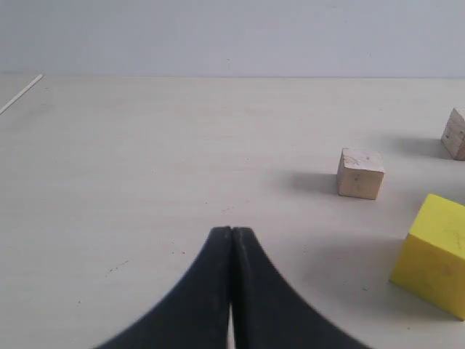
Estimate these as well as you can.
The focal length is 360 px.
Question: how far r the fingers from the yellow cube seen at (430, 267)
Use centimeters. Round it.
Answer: Measured at the fingertips, my distance to the yellow cube seen at (430, 267) is 22 centimeters.

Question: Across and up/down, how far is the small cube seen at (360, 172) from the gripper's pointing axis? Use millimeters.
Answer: The alignment correction needed for the small cube seen at (360, 172) in the gripper's own frame is 134 millimeters to the right and 74 millimeters down.

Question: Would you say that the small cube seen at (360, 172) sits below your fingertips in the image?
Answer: No.

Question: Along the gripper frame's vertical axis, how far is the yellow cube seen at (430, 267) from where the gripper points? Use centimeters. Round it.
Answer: The gripper's vertical error to the yellow cube seen at (430, 267), expressed in its own frame, is 10 centimeters down.

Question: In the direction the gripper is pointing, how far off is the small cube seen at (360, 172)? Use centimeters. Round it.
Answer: The fingertips would draw level with the small cube seen at (360, 172) after a forward move of 25 centimeters.

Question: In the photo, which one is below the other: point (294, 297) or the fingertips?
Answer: Point (294, 297) appears below the fingertips in the photo.

